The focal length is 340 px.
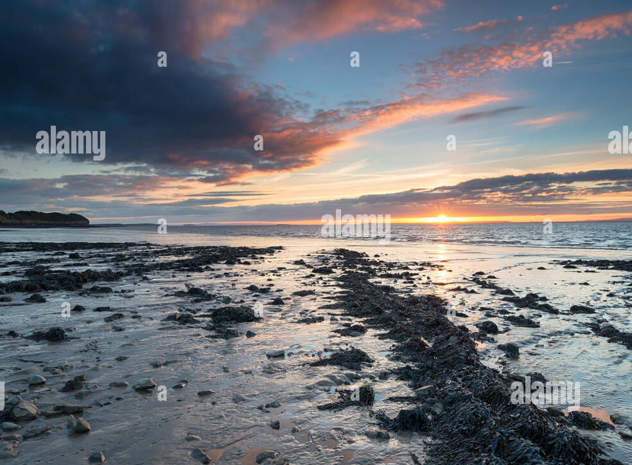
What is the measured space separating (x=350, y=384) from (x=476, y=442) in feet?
10.1

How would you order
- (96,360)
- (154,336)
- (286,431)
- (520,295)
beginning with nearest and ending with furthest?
1. (286,431)
2. (96,360)
3. (154,336)
4. (520,295)

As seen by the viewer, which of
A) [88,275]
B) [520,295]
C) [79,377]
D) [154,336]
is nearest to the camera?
[79,377]

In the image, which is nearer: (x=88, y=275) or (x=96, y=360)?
(x=96, y=360)

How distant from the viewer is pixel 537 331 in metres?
10.9

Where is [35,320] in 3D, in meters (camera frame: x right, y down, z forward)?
(-9.73, 3.17, 12.90)

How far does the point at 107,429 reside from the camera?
5765 millimetres

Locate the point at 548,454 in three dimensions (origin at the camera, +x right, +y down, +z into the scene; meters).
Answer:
(3.48, 3.34, 4.43)

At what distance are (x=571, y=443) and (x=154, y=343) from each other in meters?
10.3

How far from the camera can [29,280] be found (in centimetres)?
2107

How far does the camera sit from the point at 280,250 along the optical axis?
4946 cm

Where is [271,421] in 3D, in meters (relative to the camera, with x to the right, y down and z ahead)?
(-0.77, 3.39, 5.88)

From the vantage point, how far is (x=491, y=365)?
26.9 ft

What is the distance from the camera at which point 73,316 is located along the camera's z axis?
13376 millimetres

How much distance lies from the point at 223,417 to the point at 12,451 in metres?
2.88

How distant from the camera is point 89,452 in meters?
5.14

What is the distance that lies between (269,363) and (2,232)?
10386 cm

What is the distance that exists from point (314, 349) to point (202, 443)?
471 cm

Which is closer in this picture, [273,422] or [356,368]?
[273,422]

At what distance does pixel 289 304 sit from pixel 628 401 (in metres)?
12.5

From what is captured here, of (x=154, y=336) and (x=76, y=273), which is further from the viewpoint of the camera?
(x=76, y=273)

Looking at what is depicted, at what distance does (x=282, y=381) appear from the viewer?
7571mm

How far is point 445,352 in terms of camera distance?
28.6ft
